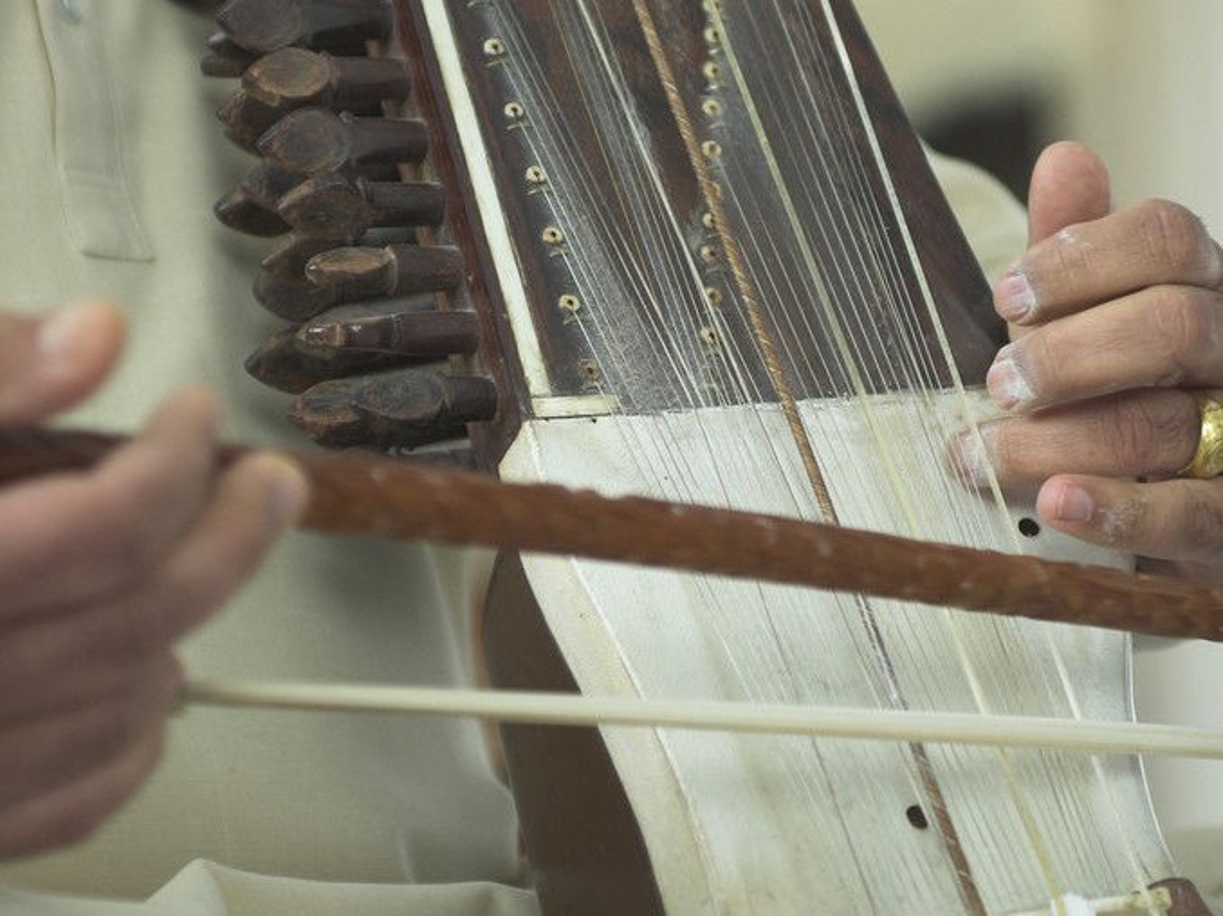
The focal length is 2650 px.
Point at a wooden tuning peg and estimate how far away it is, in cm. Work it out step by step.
Position in the image: (394, 408)
Edges: (289, 417), (495, 401)
Size in pixels = sqrt((495 - 289)^2 + (417 - 401)^2) = 207 px
True size ≈ 4.8 cm
Distance = focal length * true size / size in pixels = 2650 * 4.8 / 207 = 61.4 cm
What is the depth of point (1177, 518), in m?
0.624
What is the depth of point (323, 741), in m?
0.665
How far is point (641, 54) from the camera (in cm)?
65.7
